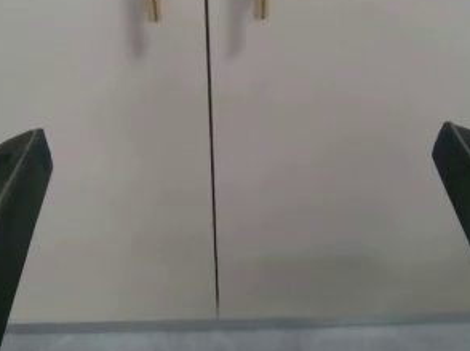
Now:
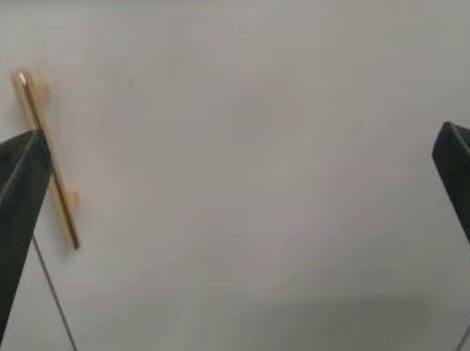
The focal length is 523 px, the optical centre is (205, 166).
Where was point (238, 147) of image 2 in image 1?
out of view
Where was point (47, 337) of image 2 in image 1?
[186, 164]
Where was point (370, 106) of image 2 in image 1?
out of view
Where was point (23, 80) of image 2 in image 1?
out of view
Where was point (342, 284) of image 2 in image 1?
out of view
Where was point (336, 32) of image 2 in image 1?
out of view
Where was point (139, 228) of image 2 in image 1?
[311, 17]
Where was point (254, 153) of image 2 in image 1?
out of view
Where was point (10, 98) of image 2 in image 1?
out of view
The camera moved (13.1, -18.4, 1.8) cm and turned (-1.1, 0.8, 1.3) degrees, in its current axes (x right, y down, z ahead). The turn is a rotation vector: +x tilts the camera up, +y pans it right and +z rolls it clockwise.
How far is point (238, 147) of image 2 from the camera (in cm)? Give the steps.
In image 1: out of view, so can't triangulate
Estimated depth ≈ 35.9 cm
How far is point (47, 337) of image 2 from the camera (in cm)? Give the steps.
In image 1: (186, 164)
Lens distortion: small
With the camera's turn undone = (186, 164) rotated by (1.1, -0.8, -1.3) degrees = (179, 154)
Parallax in y = 154 - 337 = -183 px
Pixels from centre = 154 - 166 = -12 px
Depth = (focal length · move down - pixels from centre · move ahead) / parallax = (523 · (-18.4) - (-12) · 1.8) / (-183) = (-9623.2 - (-21.6)) / (-183) = -9601.6 / (-183) = 52.5 cm
